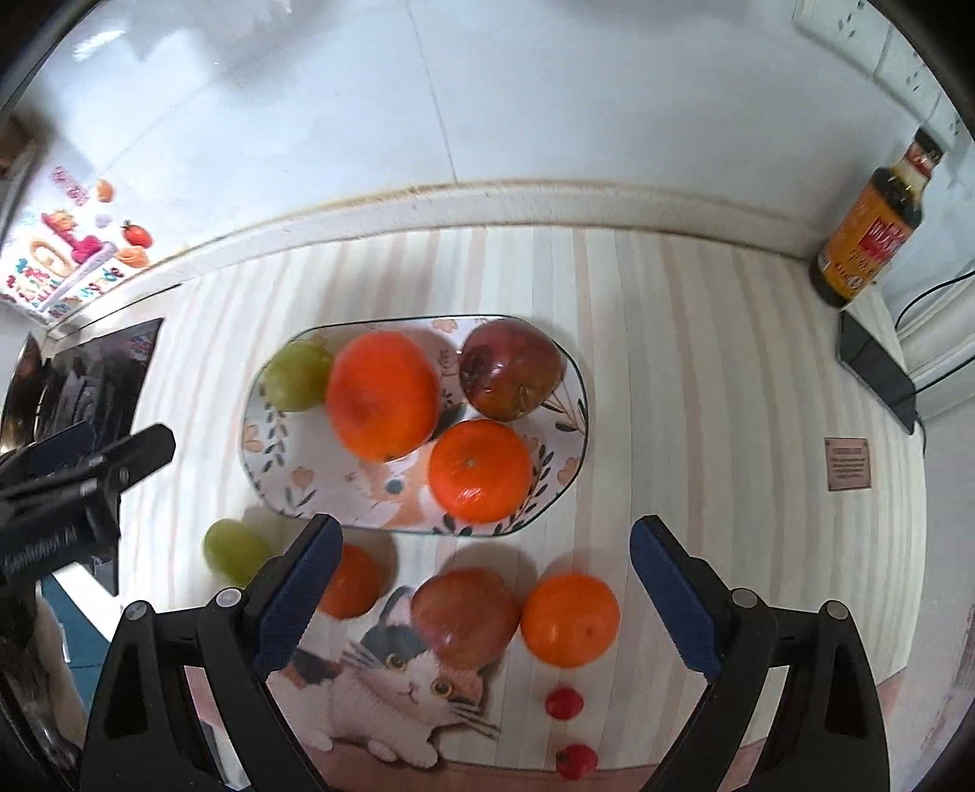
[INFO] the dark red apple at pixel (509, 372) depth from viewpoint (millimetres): 217
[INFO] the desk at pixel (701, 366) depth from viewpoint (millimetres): 269
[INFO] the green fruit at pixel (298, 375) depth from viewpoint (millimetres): 252
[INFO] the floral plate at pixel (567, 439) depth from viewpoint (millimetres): 247
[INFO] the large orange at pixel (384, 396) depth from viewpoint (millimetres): 215
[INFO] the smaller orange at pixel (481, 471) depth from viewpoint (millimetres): 211
